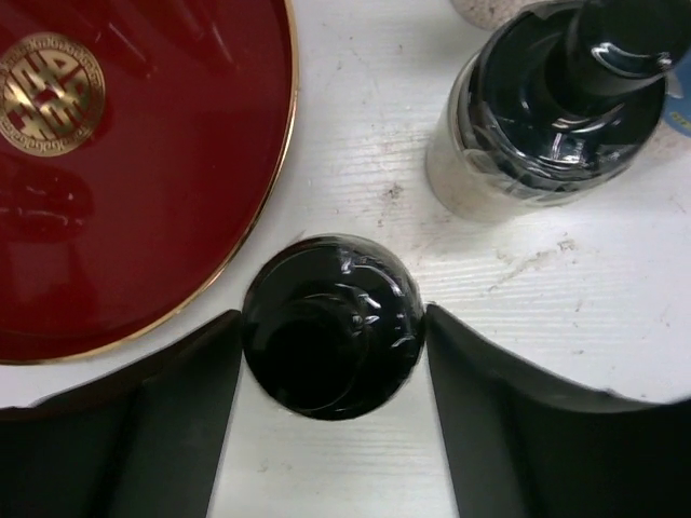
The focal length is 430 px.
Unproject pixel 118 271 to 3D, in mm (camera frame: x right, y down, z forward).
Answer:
(-131, 5, 240)

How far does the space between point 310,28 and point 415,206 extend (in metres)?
0.115

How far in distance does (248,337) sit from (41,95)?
0.740 feet

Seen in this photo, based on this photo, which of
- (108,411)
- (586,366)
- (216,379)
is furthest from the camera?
(586,366)

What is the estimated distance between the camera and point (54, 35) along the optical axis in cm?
24.1

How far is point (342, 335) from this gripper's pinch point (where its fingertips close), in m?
0.043

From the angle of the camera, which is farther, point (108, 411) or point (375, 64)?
point (375, 64)

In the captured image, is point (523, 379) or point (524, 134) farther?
point (524, 134)

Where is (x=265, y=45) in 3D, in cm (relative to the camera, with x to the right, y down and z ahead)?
(-4.5, -11.9, 23.1)

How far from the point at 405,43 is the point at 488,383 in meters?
0.208

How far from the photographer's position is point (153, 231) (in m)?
0.239

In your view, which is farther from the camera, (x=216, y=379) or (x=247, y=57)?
(x=247, y=57)

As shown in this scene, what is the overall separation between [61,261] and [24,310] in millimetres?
37

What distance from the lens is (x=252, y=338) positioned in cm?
11.6

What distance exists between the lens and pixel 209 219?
0.774 ft

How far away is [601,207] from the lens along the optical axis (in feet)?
0.742

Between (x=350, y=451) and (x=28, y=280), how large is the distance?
0.691 feet

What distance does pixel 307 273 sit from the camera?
12.7 centimetres

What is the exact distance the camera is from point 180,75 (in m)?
0.236

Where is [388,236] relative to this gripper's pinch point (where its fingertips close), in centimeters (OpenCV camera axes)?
(2.7, -3.4, 8.5)

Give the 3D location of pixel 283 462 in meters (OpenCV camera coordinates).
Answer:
(-0.036, 0.113, 0.240)

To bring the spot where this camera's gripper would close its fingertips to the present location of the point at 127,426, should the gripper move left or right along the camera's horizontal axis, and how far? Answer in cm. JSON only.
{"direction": "left", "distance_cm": 3.3}

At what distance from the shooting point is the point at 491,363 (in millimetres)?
92

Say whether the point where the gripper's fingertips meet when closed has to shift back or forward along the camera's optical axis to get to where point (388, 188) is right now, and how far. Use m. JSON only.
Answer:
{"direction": "forward", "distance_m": 0.084}

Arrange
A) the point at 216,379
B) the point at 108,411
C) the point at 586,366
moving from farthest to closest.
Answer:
the point at 586,366 > the point at 216,379 > the point at 108,411

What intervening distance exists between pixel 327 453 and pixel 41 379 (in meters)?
0.175

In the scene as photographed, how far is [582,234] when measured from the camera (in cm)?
22.7
